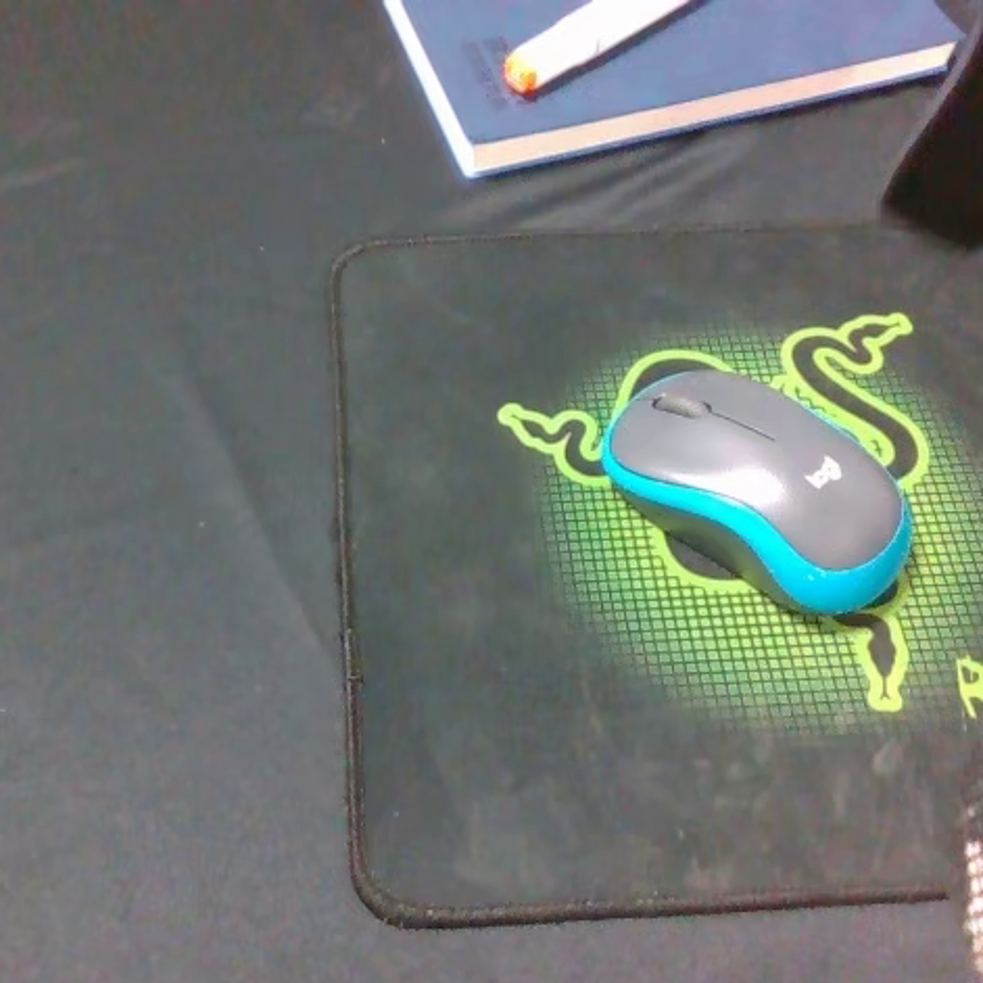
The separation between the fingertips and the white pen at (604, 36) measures 43.2 centimeters.
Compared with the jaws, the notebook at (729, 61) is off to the right.
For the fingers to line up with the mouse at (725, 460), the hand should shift 9.9 centimeters right.
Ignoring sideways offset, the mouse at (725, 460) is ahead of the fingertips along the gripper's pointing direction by 24.2 centimeters.
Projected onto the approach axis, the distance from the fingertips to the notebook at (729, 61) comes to 42.4 centimeters.
